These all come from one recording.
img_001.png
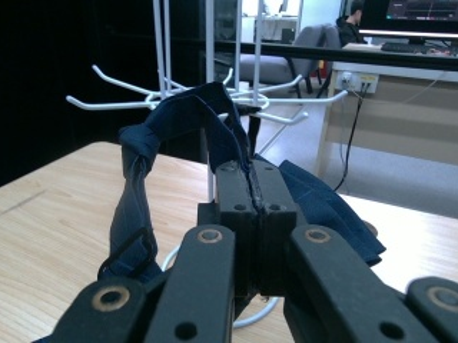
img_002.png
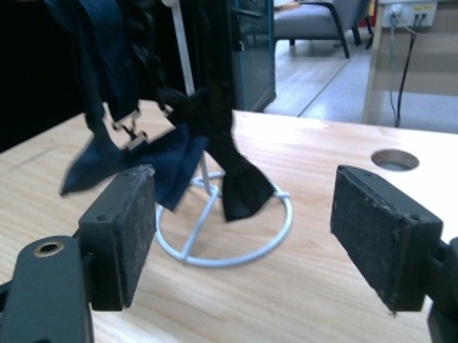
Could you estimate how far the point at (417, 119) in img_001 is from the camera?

1353 mm

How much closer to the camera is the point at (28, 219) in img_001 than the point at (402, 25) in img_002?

767 mm

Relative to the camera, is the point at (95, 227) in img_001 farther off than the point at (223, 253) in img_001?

yep

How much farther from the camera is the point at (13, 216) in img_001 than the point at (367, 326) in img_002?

229 mm

